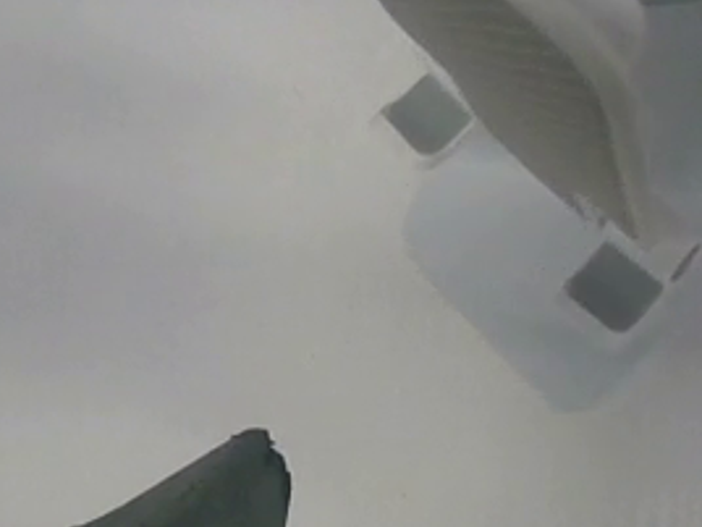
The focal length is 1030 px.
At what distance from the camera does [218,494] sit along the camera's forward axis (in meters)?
0.12

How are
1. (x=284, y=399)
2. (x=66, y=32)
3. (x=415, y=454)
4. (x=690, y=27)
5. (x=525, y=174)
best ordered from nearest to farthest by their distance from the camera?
1. (x=690, y=27)
2. (x=525, y=174)
3. (x=415, y=454)
4. (x=284, y=399)
5. (x=66, y=32)

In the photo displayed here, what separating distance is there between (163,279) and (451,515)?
4.34 inches

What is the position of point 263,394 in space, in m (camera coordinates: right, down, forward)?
(-0.023, 0.036, 0.286)

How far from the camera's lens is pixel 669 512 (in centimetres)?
21.8

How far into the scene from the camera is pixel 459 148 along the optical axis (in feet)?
0.81

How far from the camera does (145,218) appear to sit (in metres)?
0.31

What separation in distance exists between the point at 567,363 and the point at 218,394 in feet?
0.35

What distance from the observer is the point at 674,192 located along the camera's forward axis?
0.706 feet

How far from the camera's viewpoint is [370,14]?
0.852ft

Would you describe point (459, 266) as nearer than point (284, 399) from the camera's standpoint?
Yes

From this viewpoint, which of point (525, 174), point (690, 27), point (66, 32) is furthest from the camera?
point (66, 32)

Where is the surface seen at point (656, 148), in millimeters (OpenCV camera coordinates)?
(66, -25, 217)

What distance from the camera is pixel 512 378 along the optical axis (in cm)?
24.0

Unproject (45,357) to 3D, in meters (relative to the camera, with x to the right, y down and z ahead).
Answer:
(-0.092, 0.030, 0.338)

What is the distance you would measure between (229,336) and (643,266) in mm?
123

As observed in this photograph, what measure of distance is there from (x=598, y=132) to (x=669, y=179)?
0.10 m

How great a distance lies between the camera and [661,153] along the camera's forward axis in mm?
216

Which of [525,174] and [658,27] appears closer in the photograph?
[658,27]

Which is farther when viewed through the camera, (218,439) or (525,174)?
(218,439)

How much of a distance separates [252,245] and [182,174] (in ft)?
0.10

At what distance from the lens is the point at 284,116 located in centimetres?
27.8

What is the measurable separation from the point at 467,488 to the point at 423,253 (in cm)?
5.9
